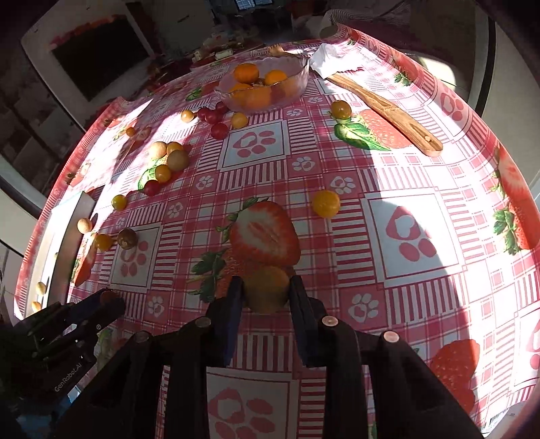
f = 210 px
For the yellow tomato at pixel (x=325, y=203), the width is 21 mm.
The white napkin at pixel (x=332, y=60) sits 224 mm from the camera.
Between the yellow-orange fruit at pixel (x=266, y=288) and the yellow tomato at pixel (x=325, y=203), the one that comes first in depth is the yellow-orange fruit.
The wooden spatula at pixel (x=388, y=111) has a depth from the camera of 169 mm.
